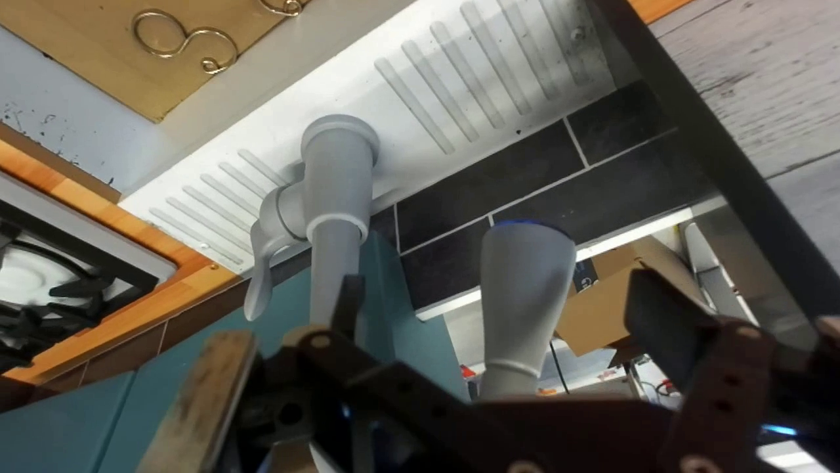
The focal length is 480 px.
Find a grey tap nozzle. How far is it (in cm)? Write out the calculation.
Position in the image: (525, 295)
Edges: (482, 310), (561, 311)
Apparent span = √((561 − 482)² + (311 − 310)²) = 79 px
Physical span ≈ 3.1 cm
Depth = focal length × physical span ÷ apparent span = 480 × 3.1 ÷ 79 = 18.8 cm
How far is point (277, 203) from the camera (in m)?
0.30
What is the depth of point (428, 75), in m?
0.29
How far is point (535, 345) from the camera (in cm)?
17.6
